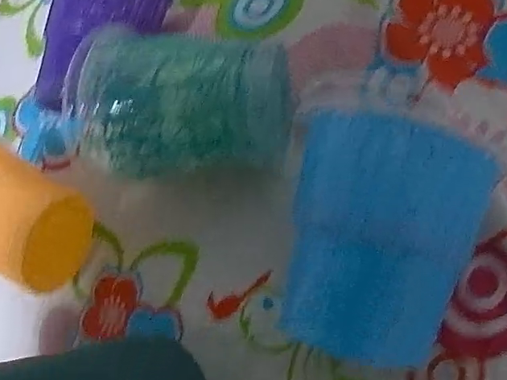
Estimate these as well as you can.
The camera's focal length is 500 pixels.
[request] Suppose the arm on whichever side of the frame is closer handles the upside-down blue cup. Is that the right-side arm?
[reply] Yes.
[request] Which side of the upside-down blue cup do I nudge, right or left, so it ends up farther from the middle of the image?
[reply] Left.
